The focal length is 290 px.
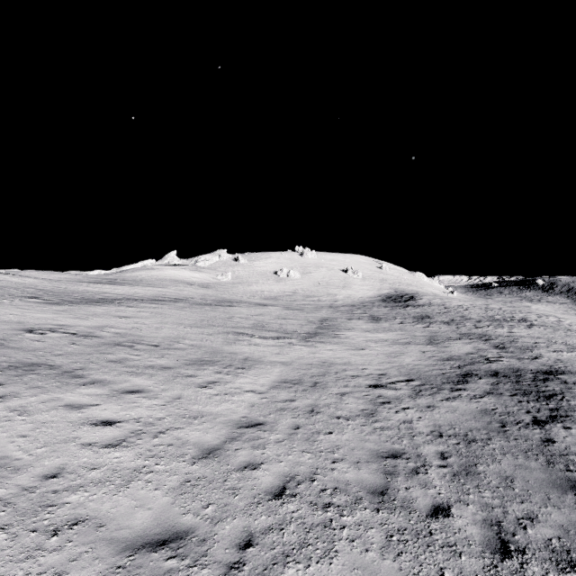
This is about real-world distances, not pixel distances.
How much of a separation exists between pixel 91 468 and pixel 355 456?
6.18m

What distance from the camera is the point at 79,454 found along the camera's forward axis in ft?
21.1

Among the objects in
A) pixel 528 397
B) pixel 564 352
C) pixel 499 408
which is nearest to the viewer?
pixel 499 408

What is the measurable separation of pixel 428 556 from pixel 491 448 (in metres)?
5.05

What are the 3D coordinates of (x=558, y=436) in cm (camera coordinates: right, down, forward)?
(869, 476, 925)

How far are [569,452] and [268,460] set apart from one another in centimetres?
871

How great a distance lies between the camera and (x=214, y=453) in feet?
23.7

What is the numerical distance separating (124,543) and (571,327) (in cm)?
4819

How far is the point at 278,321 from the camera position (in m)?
28.6

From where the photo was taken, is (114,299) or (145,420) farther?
(114,299)

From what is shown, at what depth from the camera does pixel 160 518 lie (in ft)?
17.0

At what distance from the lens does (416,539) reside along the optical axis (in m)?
5.17

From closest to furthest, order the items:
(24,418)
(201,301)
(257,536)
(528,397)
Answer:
(257,536) < (24,418) < (528,397) < (201,301)

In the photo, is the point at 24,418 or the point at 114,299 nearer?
the point at 24,418

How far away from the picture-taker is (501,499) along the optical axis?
6.32m

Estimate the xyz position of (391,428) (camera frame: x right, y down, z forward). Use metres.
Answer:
(3.33, 4.55, 9.30)

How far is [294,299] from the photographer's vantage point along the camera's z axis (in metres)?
64.4

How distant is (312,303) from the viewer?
58.4 m

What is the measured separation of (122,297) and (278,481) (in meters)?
28.7

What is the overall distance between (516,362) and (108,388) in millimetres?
22585

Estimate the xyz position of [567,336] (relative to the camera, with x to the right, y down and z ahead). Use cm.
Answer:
(2796, 482, 2881)

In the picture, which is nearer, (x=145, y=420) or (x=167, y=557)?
(x=167, y=557)

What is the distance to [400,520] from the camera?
18.3 feet
